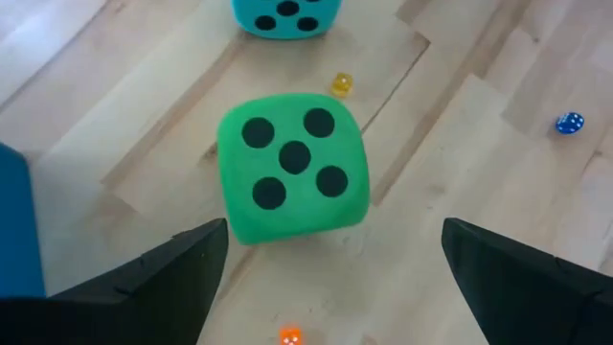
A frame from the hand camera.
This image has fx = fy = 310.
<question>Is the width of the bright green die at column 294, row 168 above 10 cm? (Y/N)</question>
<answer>N</answer>
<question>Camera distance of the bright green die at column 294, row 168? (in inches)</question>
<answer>6.3 in</answer>
